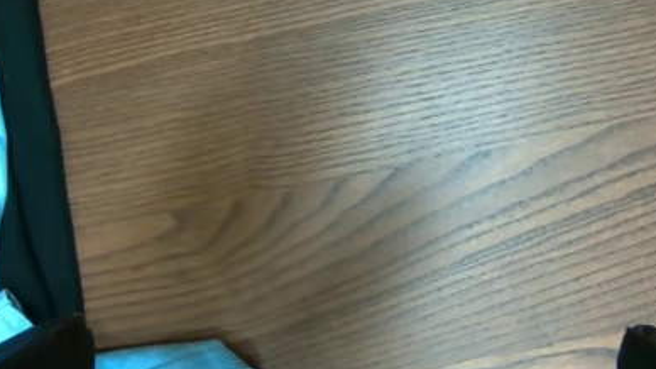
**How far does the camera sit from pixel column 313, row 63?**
31.8 cm.

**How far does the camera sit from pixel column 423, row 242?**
32.0 cm.

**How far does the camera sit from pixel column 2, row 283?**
32.2 cm.

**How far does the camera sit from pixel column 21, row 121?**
32.5 cm.

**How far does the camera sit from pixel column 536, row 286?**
31.7 cm.

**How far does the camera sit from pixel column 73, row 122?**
33.1 cm.

